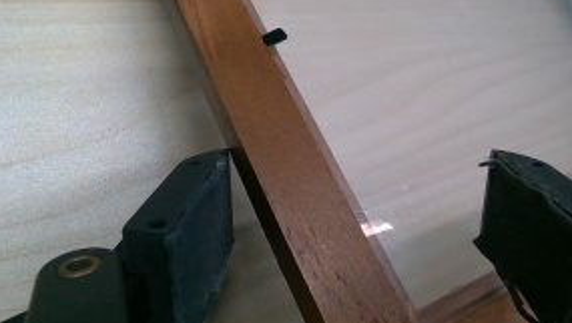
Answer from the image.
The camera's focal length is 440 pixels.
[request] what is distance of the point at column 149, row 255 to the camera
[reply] Depth: 0.07 m.
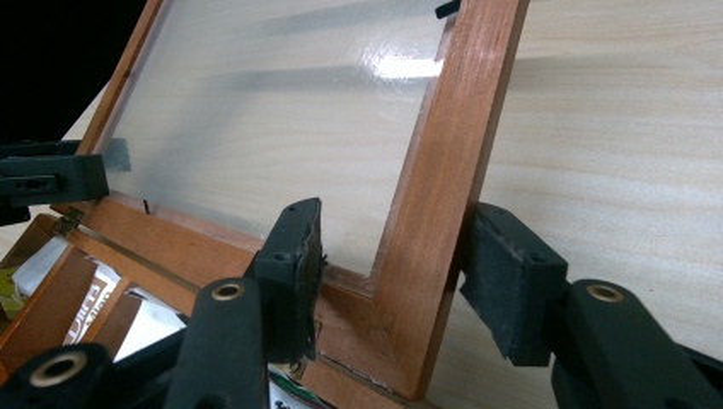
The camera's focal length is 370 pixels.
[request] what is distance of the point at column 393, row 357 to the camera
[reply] Depth: 0.08 m.
